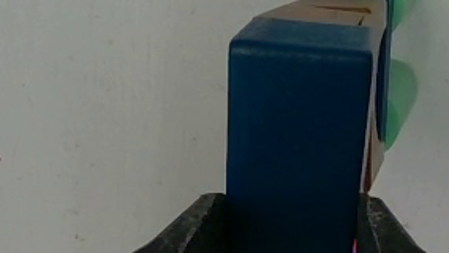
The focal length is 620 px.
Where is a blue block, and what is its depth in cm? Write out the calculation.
Location: (301, 76)
Opposite edges: (228, 150), (362, 162)
Span in the image = sqrt((362 - 228)^2 + (162 - 150)^2) = 135 px
True span: about 3.0 cm
Distance from the camera = focal length * true span / span in the image = 620 * 3.0 / 135 = 13.8 cm
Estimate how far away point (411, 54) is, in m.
0.288
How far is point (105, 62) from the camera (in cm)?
33.1
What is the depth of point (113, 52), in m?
0.328
